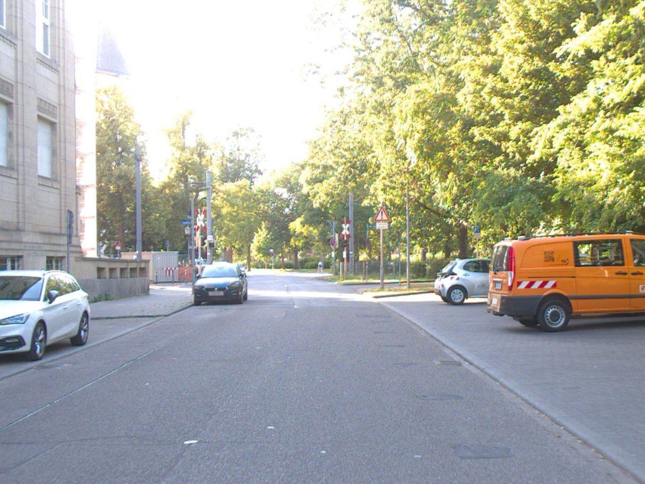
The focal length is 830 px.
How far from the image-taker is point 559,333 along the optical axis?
16.4 meters

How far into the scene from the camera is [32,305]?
1436 cm

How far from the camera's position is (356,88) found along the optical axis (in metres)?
44.7

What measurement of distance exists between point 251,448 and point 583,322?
43.1 ft

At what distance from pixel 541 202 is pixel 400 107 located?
329 inches

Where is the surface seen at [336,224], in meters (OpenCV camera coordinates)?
(1.22, -1.37, 70.78)

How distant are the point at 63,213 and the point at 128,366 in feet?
52.4

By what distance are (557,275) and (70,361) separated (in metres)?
9.73

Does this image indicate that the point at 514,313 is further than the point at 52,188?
No

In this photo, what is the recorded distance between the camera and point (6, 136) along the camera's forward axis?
80.5ft

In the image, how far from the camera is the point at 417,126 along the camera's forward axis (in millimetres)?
33847

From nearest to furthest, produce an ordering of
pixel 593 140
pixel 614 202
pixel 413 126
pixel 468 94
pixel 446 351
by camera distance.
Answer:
pixel 446 351, pixel 593 140, pixel 614 202, pixel 468 94, pixel 413 126

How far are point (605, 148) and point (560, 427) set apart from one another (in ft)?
45.3

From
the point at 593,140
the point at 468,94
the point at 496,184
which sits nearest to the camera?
the point at 593,140

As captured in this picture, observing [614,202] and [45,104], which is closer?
[614,202]

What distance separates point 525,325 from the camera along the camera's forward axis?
1861 centimetres

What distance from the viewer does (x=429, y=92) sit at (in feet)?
106

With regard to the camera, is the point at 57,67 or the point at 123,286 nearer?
the point at 57,67

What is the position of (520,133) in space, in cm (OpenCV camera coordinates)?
(623, -325, 2588)

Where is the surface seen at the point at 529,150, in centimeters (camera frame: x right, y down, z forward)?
(657, -277, 2611)

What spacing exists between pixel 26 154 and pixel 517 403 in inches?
768

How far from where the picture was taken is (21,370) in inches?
508

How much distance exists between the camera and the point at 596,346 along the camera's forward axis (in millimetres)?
14034
